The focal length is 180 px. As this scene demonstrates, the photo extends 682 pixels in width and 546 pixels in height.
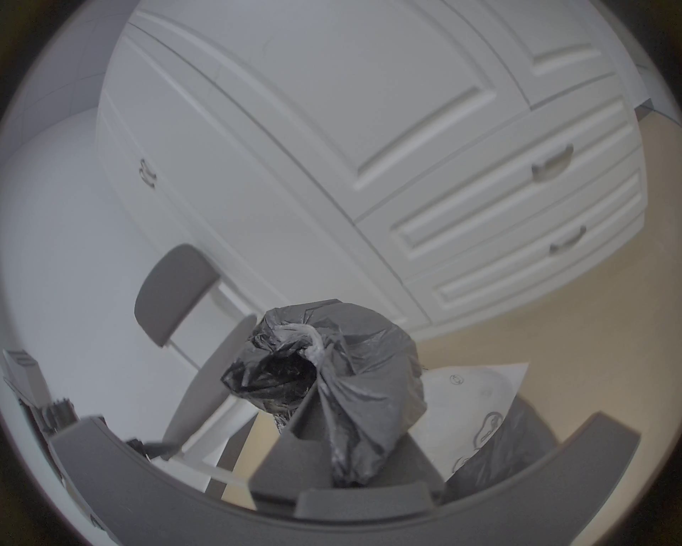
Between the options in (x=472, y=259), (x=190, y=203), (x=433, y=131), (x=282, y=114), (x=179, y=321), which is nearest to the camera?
(x=433, y=131)

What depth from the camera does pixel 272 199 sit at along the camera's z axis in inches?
14.69

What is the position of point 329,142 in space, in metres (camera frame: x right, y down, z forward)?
(-0.021, -0.228, 0.280)

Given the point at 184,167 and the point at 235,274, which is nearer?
the point at 184,167

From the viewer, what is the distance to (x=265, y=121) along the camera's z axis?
271mm

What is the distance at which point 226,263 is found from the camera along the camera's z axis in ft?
1.81

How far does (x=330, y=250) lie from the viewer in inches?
16.57

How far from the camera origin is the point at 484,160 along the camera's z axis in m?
0.23

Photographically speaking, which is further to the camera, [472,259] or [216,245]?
[216,245]

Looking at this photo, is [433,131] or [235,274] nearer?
[433,131]

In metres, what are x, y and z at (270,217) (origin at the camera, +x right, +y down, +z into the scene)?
(-0.165, -0.130, 0.404)

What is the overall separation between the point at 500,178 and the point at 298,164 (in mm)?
369

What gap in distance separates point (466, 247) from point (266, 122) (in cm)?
46.3

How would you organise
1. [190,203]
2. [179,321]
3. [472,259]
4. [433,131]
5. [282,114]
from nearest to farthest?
1. [433,131]
2. [282,114]
3. [472,259]
4. [190,203]
5. [179,321]

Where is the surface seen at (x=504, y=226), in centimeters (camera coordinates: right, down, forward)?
(31.7, -9.1, 27.9)

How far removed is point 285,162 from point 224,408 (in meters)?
0.48

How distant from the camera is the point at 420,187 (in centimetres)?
29.0

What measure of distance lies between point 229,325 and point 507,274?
1075 millimetres

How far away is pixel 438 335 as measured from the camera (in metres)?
0.53

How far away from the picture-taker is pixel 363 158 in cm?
28.5

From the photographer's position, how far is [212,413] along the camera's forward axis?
23.0cm

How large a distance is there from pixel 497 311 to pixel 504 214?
0.949 feet

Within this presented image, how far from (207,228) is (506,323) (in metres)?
0.91
